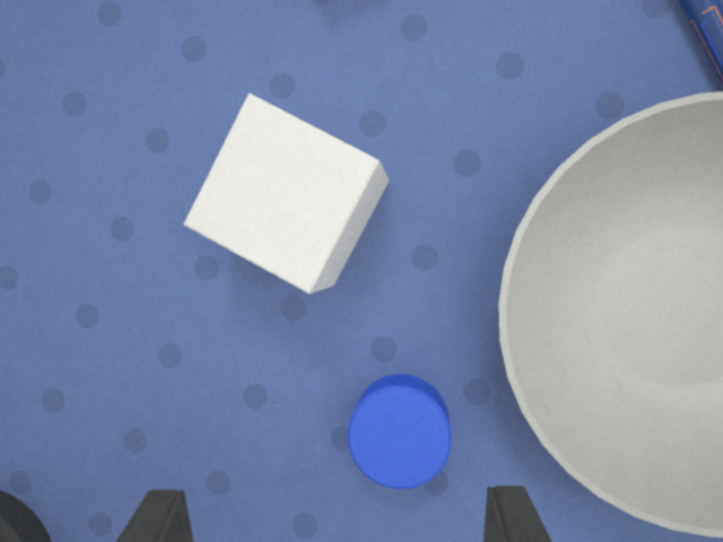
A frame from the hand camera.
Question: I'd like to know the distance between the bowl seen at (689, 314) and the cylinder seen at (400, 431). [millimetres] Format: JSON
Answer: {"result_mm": 147}

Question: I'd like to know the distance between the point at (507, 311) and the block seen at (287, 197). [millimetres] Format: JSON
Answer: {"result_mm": 103}

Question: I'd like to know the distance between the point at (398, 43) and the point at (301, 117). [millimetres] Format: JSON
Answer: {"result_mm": 61}

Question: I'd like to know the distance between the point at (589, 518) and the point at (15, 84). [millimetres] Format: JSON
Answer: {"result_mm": 377}

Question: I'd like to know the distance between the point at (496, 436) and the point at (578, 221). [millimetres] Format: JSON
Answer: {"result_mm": 113}

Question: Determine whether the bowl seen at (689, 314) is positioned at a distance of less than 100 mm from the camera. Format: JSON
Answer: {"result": false}

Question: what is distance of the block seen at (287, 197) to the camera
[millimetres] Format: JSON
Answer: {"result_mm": 223}

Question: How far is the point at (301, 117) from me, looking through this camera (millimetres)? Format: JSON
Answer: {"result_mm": 283}

